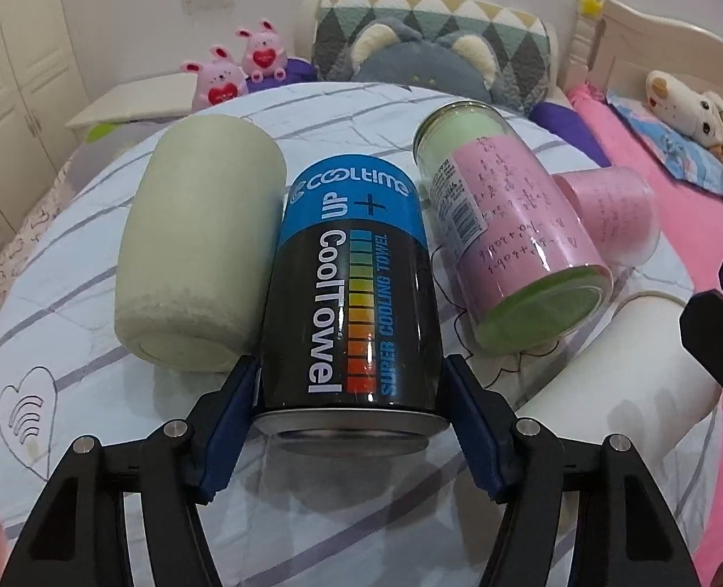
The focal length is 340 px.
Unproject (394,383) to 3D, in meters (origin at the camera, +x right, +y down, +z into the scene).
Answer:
(0.009, 0.024, 0.087)

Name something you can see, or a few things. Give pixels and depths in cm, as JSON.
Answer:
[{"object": "pink-labelled jar", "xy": [510, 242], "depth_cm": 12.1}, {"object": "pale green cup", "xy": [198, 248], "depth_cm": 11.3}, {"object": "round table", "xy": [83, 253], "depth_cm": 17.8}, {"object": "pink cup", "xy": [612, 212], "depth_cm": 14.8}]

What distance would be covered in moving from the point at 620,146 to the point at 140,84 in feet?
5.894

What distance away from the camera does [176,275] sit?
0.105m

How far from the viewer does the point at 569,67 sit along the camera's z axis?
74.9cm

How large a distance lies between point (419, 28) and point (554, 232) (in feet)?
2.907

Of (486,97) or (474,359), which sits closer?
(474,359)

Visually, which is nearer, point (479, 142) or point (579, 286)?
point (579, 286)

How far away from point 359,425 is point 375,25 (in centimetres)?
91.5

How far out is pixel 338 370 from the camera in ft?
0.283

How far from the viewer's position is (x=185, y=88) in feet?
3.092

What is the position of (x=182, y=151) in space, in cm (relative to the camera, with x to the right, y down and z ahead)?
(-8.1, -6.3, 12.7)

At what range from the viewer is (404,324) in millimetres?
98

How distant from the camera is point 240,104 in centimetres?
29.8

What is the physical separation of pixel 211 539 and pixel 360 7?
1060mm

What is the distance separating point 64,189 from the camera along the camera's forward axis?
31.02 inches

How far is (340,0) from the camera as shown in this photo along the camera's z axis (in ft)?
2.249

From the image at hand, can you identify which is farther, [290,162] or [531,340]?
[290,162]
